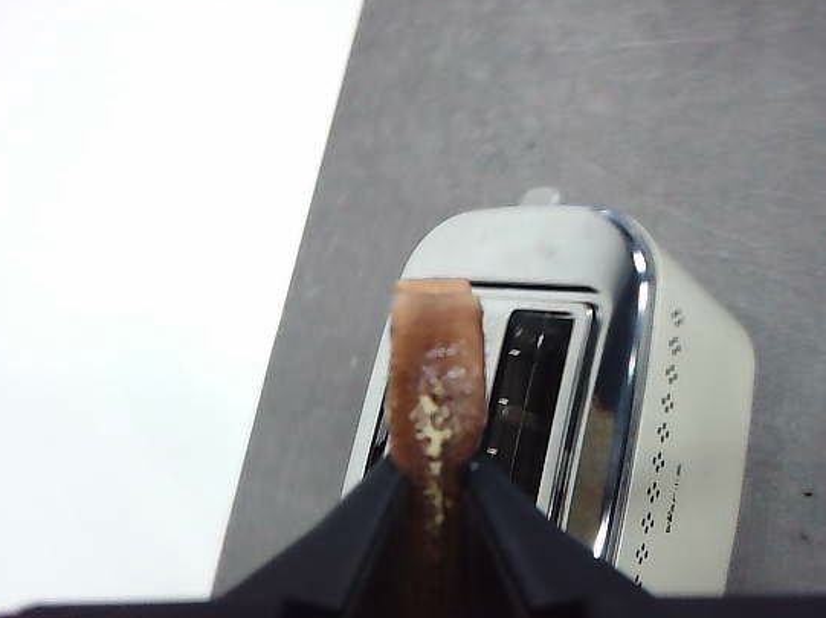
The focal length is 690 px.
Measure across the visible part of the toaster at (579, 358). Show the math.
Physical size ≈ 23.2 cm
Edge pixels: (442, 223), (736, 512)
Size in the image = √((736 − 442)² + (512 − 223)²) = 412 px
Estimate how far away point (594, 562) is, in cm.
8.7
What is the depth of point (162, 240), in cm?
66.4
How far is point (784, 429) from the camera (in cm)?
41.7
